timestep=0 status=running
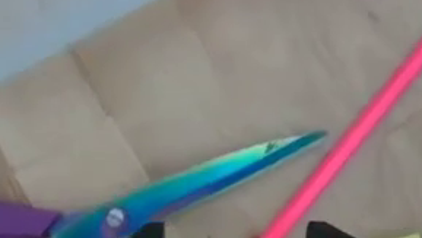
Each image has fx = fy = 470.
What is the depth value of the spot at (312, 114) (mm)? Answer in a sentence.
From the viewpoint of this photo, the spot at (312, 114) is 203 millimetres away.
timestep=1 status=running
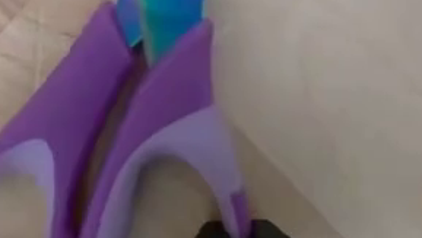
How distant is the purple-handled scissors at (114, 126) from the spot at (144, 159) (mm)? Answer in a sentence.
Taking depth into account, the spot at (144, 159) and the purple-handled scissors at (114, 126) are 10 millimetres apart.
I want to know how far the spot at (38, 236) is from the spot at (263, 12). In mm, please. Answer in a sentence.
The vector from the spot at (38, 236) to the spot at (263, 12) has a length of 71 millimetres.
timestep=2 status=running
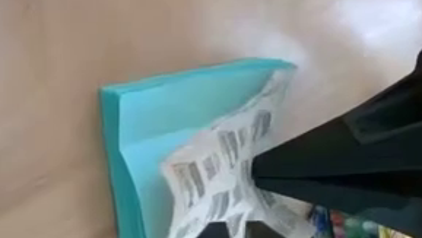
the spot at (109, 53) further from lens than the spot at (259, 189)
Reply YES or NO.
NO
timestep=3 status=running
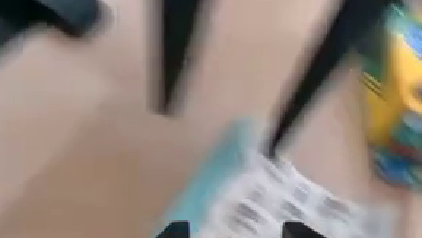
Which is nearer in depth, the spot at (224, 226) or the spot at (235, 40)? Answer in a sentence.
Depth-wise, of the spot at (224, 226) and the spot at (235, 40), the nearer is the spot at (224, 226).
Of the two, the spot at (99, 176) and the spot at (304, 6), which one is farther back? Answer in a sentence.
Given the spot at (99, 176) and the spot at (304, 6), the farther one from the lens is the spot at (304, 6).
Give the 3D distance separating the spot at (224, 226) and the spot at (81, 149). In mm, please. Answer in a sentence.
The actual distance between the spot at (224, 226) and the spot at (81, 149) is close to 60 millimetres.
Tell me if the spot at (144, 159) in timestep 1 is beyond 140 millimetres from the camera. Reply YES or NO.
NO
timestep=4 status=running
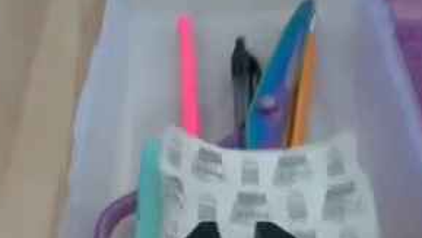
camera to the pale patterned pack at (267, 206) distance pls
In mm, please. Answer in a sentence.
From the lens, the pale patterned pack at (267, 206) is about 159 millimetres away.
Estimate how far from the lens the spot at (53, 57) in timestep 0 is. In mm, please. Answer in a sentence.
The spot at (53, 57) in timestep 0 is at a depth of 199 millimetres.
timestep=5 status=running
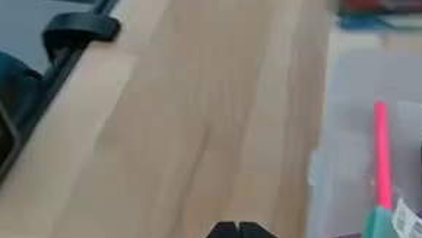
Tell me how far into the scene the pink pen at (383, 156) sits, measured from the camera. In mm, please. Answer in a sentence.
The pink pen at (383, 156) is at a depth of 291 millimetres.
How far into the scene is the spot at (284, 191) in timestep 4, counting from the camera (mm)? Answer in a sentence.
Along the camera's viewing axis, the spot at (284, 191) in timestep 4 is 162 millimetres out.
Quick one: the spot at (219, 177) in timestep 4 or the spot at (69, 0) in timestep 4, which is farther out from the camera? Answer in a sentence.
Comparing the spot at (219, 177) in timestep 4 and the spot at (69, 0) in timestep 4, the more distant object is the spot at (69, 0) in timestep 4.
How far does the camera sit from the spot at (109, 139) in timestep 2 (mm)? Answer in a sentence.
The z-distance from the camera to the spot at (109, 139) in timestep 2 is 124 millimetres.
